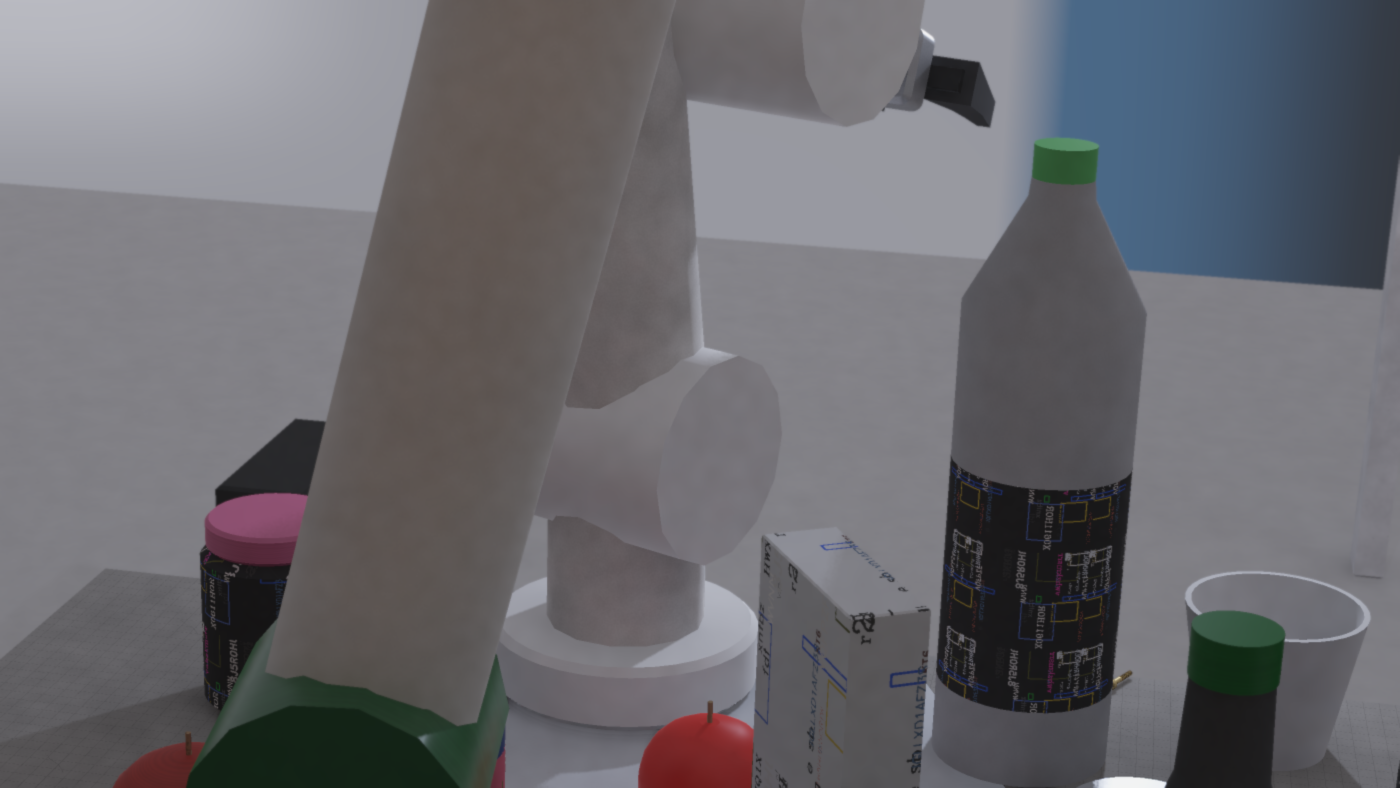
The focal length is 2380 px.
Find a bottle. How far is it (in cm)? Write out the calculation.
Pixel: (1039, 488)
Endpoints: (951, 455), (1132, 469)
Size in pixels = √((1132 - 951)² + (469 - 455)²) = 182 px
Real size ≈ 8.6 cm
Depth = focal length · real size / size in pixels = 2380 · 8.6 / 182 = 112.5 cm
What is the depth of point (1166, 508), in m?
4.012
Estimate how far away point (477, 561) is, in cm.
81.3
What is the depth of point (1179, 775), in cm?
78.9
